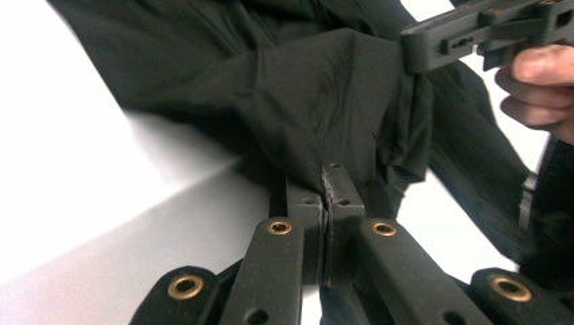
farther of the spot at pixel (398, 119) and the spot at pixel (474, 75) = The spot at pixel (474, 75).
the spot at pixel (290, 125) z distance from camera = 4.3 in.
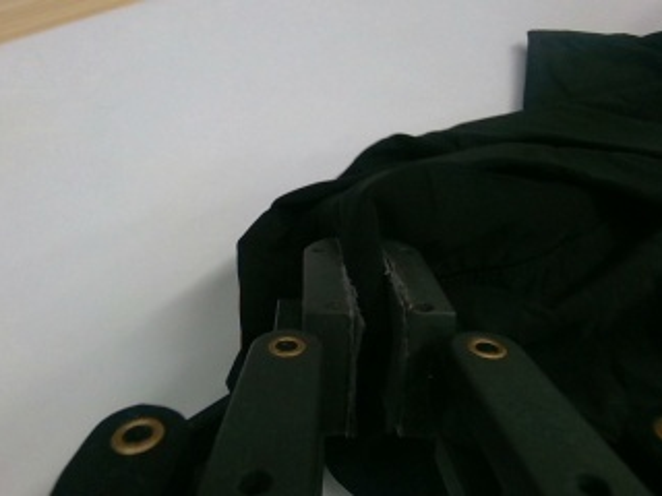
farther of the spot at pixel (201, 73) and the spot at pixel (582, 19) = The spot at pixel (582, 19).
the spot at pixel (243, 339) z distance from camera = 5.4 in.
